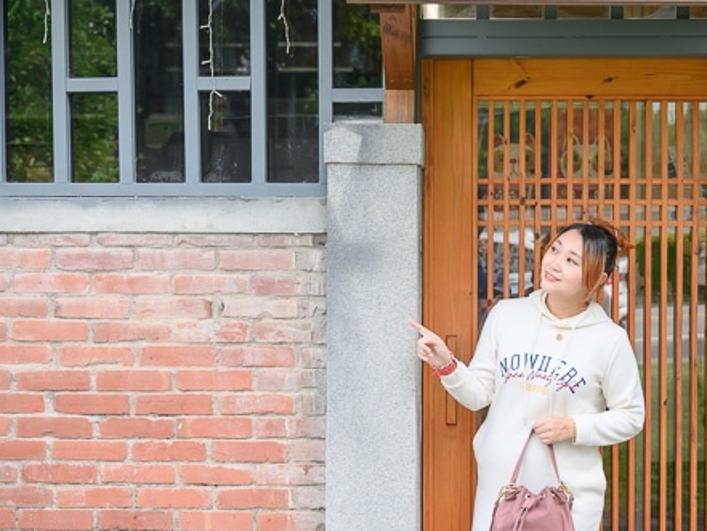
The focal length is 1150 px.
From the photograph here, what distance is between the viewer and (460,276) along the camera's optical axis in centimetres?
485

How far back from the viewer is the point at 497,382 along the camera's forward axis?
4436 millimetres

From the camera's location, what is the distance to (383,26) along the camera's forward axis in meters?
4.30

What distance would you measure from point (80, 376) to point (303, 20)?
176cm

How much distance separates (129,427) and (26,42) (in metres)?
1.69

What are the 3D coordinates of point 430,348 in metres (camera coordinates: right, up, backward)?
(0.30, -0.32, -4.38)

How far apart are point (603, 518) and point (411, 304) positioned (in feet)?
4.23

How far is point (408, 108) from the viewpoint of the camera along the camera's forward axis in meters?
4.64

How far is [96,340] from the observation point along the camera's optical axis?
491 cm

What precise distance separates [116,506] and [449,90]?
223 cm

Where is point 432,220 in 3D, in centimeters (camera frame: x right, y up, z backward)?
(34, 19, -486)

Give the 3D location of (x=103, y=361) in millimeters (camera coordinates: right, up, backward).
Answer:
(-1030, -400, -4904)

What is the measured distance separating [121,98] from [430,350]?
1.73 metres

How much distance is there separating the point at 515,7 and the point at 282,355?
1755mm

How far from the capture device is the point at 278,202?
4.79m

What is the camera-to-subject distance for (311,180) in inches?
193

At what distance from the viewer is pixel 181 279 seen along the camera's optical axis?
15.9 ft

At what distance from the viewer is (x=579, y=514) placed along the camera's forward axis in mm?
4344
